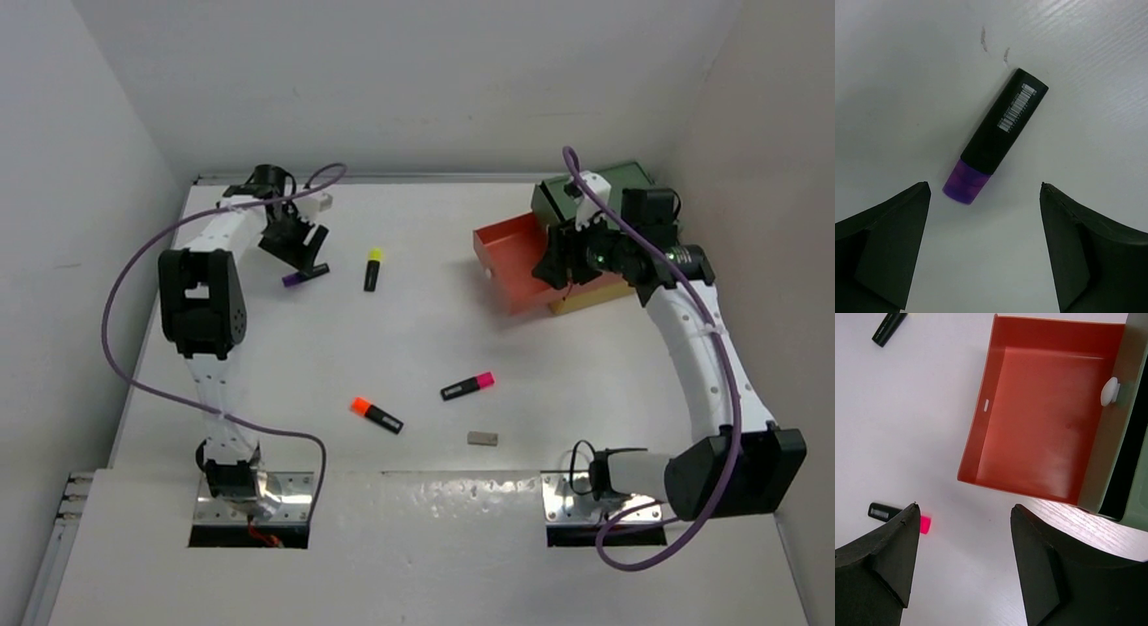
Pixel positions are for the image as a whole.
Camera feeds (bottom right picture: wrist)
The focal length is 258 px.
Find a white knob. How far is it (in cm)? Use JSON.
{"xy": [1109, 391], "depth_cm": 18.6}
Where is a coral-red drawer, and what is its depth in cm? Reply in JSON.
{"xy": [1038, 430], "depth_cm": 30.9}
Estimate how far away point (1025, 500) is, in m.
0.377
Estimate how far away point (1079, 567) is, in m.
0.061
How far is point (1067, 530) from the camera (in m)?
0.361
